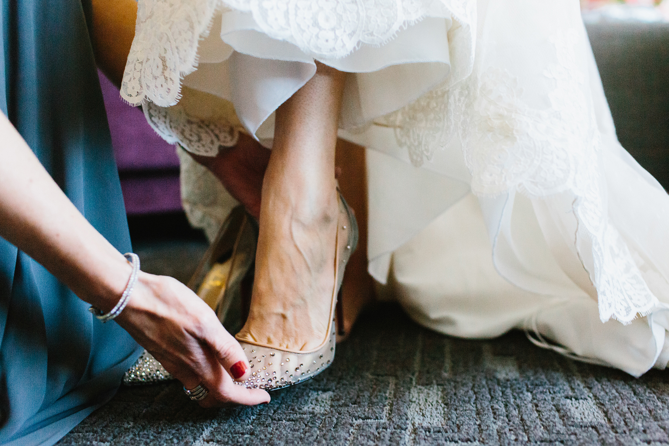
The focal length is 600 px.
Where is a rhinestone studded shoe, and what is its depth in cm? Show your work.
Position in the image: (319, 357)
Endpoints: (271, 389), (356, 222)
Apparent size = sqrt((356 - 271)**2 + (389 - 222)**2) = 187 px
Physical size ~ 17.6 cm
Depth = focal length * physical size / apparent size = 600 * 17.6 / 187 = 56.5 cm
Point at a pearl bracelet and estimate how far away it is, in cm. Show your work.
Position in the image: (123, 295)
Endpoints: (103, 321), (138, 256)
Apparent size = sqrt((138 - 103)**2 + (321 - 256)**2) = 74 px
Physical size ~ 5.9 cm
Depth = focal length * physical size / apparent size = 600 * 5.9 / 74 = 47.8 cm
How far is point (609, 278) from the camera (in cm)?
57.6
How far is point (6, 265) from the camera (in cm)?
52.4
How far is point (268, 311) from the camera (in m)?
0.580
